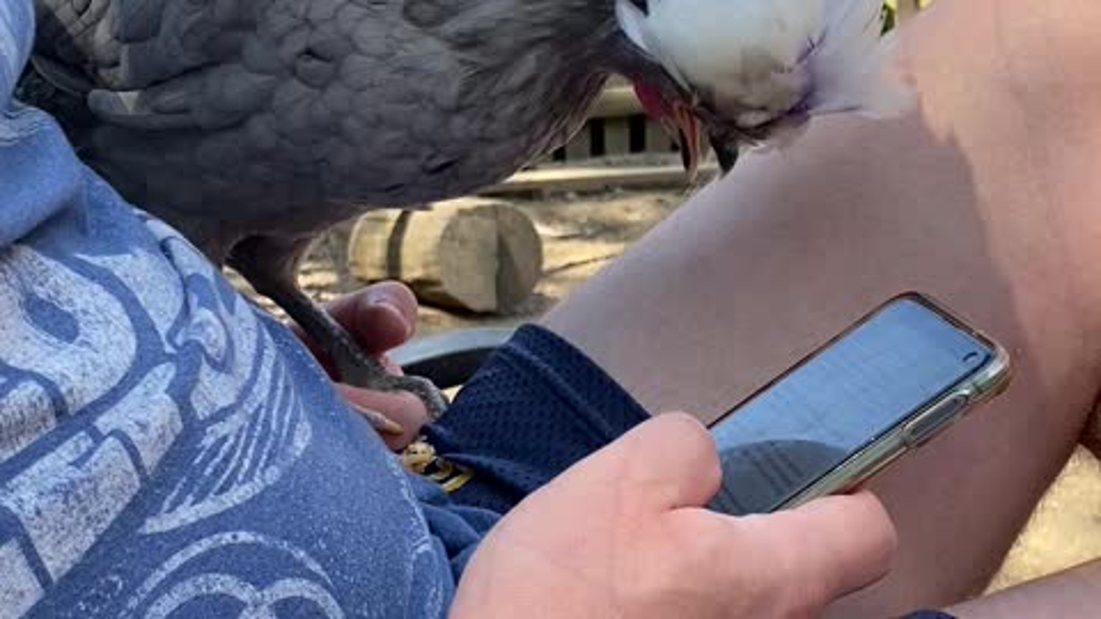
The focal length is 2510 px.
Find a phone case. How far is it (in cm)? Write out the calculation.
Pixel: (918, 418)
Endpoints: (776, 507), (996, 342)
Span in the image = √((996 − 776)² + (507 − 342)²) = 275 px
Physical span ≈ 9.3 cm
Distance from the camera = focal length × physical span ÷ span in the image = 2510 × 9.3 ÷ 275 = 84.9 cm
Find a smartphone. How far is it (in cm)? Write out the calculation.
Pixel: (854, 406)
Endpoints: (709, 505), (985, 335)
Span in the image = √((985 − 709)² + (505 − 335)²) = 324 px
Physical span ≈ 11.3 cm
Distance from the camera = focal length × physical span ÷ span in the image = 2510 × 11.3 ÷ 324 = 87.5 cm
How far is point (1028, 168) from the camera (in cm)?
96.4
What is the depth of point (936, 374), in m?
0.861
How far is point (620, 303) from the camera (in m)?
1.010
